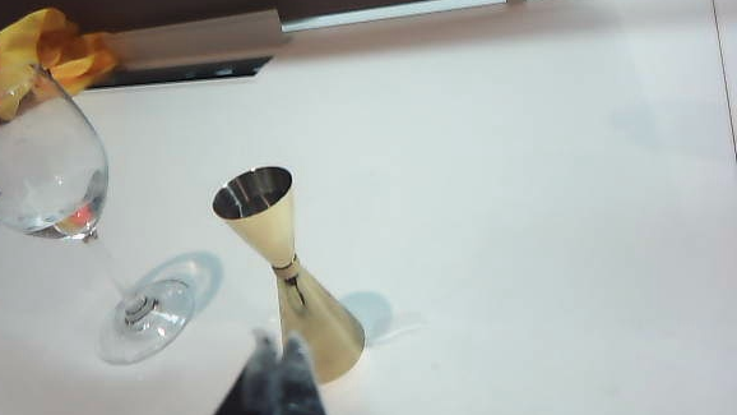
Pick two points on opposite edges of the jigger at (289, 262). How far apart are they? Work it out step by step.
Real size ≈ 13.0 cm
Edges: (242, 173), (347, 369)
Size in the image = √((347 − 242)² + (369 − 173)²) = 222 px
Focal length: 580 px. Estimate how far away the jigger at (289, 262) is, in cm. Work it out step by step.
Depth = focal length × real size ÷ size in the image = 580 × 13.0 ÷ 222 = 34.0 cm
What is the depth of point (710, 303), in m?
0.30
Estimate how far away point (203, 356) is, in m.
0.38
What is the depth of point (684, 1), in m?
0.58
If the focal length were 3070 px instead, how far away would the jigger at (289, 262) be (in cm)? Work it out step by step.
Depth = focal length × real size ÷ size in the image = 3070 × 13.0 ÷ 222 = 179.8 cm
